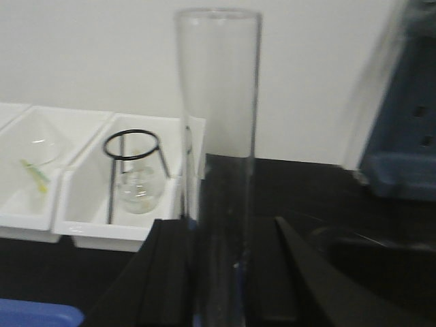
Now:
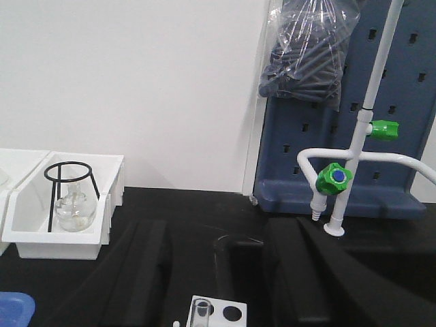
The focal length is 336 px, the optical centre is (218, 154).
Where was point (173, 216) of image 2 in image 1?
[256, 196]
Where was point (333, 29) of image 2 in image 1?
out of view
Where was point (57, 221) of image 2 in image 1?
[119, 202]
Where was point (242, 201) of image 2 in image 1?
[343, 179]
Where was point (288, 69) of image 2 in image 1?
out of view
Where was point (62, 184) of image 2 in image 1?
[123, 159]
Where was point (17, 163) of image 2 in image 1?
[76, 125]
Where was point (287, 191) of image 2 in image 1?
[414, 170]
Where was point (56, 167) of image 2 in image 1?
[119, 138]
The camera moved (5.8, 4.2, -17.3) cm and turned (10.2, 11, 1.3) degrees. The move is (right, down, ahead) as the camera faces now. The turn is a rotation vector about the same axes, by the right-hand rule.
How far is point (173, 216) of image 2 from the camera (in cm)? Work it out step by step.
In image 1: (256, 196)
Lens distortion: small
Corrected for the turn = (256, 196) rotated by (-10.2, -11, -1.3) degrees = (193, 259)
Disparity in y = 259 - 216 = 43 px
Pixels from centre = 259 - 154 = 105 px
Depth = (focal length · move down - pixels from centre · move ahead) / disparity = (336 · 4.2 - 105 · (-17.3)) / 43 = (1411.2 - (-1816.5)) / 43 = 3227.7 / 43 = 75.1 cm
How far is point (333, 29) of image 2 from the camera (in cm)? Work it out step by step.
In image 1: out of view, so can't triangulate
Estimated depth ≈ 66.3 cm
